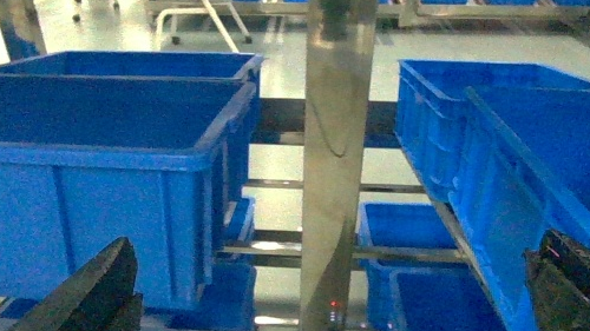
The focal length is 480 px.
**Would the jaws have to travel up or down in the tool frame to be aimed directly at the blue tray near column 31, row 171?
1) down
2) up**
1

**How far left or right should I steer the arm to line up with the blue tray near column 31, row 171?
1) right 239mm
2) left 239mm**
2

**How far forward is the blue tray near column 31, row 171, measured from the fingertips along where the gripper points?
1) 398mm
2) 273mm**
2

